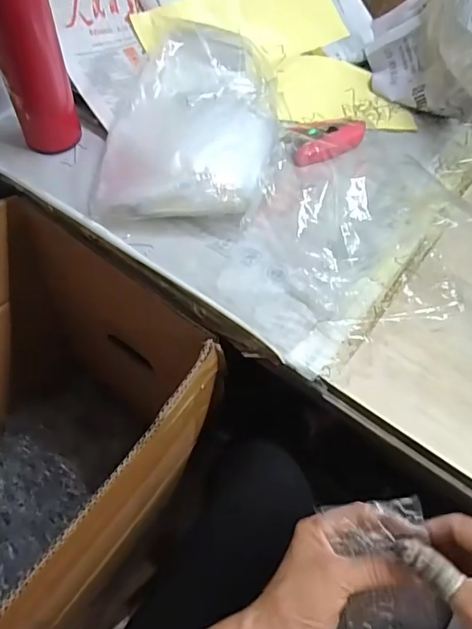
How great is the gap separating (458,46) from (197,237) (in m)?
0.383

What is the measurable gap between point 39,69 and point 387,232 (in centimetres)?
40.5

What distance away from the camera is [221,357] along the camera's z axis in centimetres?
50.9

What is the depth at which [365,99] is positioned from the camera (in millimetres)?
680

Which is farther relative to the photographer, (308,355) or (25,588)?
(308,355)

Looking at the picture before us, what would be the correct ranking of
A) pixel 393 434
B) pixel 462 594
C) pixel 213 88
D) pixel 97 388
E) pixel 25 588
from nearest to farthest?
pixel 462 594 → pixel 25 588 → pixel 393 434 → pixel 213 88 → pixel 97 388

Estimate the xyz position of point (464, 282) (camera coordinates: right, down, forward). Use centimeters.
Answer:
(23.8, -3.3, 51.9)

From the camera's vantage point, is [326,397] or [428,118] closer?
[326,397]

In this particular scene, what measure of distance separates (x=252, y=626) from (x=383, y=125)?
1.933 feet

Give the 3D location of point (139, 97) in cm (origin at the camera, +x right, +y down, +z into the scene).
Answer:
(-11.5, -25.9, 59.2)

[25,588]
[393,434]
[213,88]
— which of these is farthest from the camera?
[213,88]

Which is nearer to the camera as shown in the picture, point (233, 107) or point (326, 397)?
point (326, 397)

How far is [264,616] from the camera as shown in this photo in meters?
0.343

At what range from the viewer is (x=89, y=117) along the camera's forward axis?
23.67 inches

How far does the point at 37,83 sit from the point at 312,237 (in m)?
0.330

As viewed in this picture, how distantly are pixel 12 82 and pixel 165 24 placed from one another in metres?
0.241

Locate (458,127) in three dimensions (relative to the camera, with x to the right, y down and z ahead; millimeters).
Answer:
(298, -251, 667)

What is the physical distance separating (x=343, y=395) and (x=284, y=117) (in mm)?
354

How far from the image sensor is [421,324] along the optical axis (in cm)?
48.8

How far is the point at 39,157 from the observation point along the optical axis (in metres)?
0.571

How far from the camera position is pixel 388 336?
47.8 centimetres

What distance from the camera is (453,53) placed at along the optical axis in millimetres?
588

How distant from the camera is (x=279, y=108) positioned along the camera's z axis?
0.603 m
